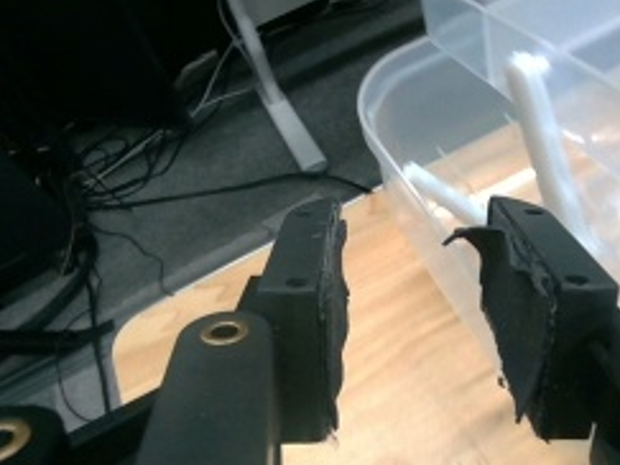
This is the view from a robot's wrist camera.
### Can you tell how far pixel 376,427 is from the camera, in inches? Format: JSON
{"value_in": 11.1}

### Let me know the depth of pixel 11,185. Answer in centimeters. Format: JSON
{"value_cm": 129.5}

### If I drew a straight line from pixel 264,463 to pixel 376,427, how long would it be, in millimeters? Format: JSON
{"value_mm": 244}

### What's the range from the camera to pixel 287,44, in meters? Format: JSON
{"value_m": 1.939}

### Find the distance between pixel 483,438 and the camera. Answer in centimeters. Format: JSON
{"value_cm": 26.1}

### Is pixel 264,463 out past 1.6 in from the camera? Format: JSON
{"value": true}

